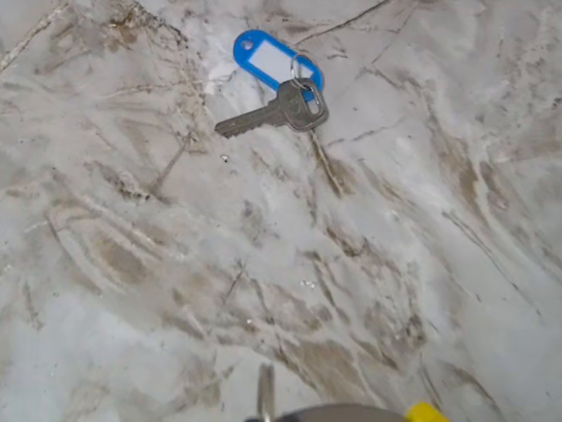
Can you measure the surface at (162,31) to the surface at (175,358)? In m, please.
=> Around 0.151 m.
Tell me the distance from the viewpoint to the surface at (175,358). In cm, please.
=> Roughly 21.6 cm.
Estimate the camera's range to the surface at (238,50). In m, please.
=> 0.269 m from the camera.
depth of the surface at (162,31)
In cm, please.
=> Somewhere near 27.4 cm.
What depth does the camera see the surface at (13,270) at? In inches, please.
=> It's roughly 8.7 in from the lens.
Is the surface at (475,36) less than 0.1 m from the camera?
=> No
